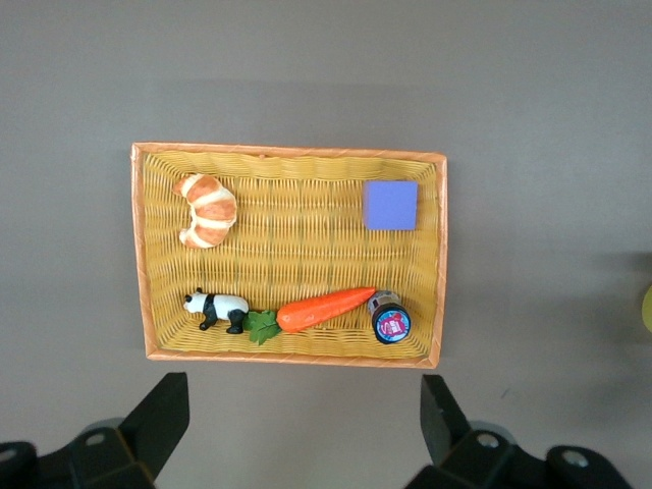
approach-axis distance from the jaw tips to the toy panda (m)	0.378
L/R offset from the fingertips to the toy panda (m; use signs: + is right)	-0.125
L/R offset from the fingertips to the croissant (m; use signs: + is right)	-0.138
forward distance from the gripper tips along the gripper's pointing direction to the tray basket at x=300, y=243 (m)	0.407
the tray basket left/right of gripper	left
